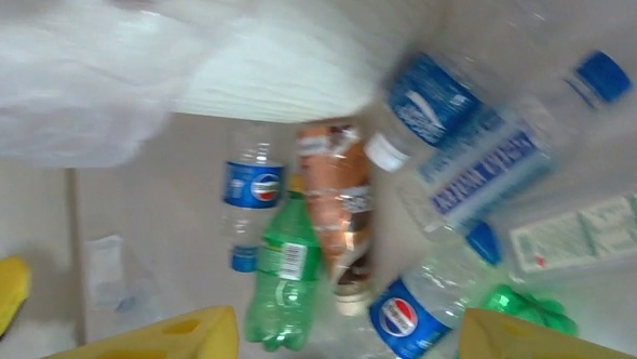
Query: Turn this picture upside down. Is the white cap at (380,150) then on the left or right of the bottle at (282,307)?
Result: Left
Query: Name the side of the white cap at (380,150) where the bottle at (282,307) isn't, left or right.
Result: Right
Query: With y measured downward from the top of the image, whose center has the higher y number, the white cap at (380,150) or the bottle at (282,307)?
Result: The bottle
